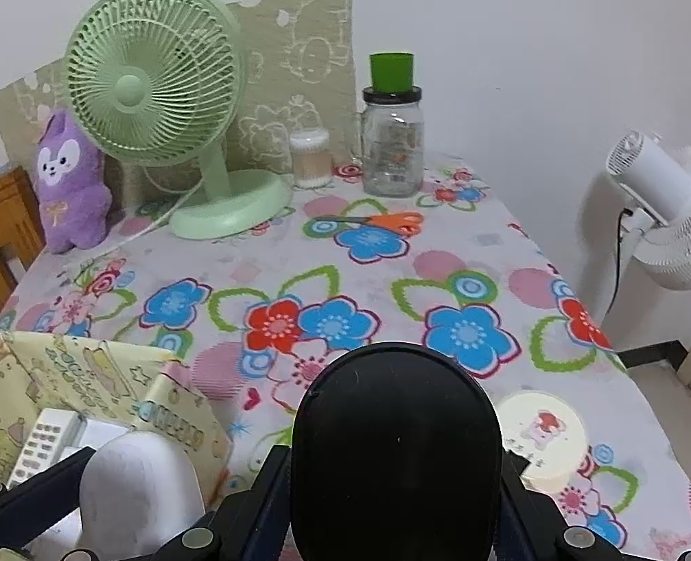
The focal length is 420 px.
How much more depth does the round cream tin at 545,439 have than the white case at 141,490, in m? Digits only.
0.133
Assess if the spot at 550,256 is at a larger distance from the camera than the spot at 298,295. Write 1 for yes and 0 for no.
1
Guess how far the spot at 583,162 is from the lens. I need it in m. Digits only.
0.682
What's the z-distance of the spot at 73,521 from the camera, in m? Digits only.
0.215
Estimate the distance that separates the white case at 141,490 and the round cream tin at 545,439. I need it in m. Digits only.
0.240
depth of the spot at 306,248
I need it in m. Digits only.
0.461
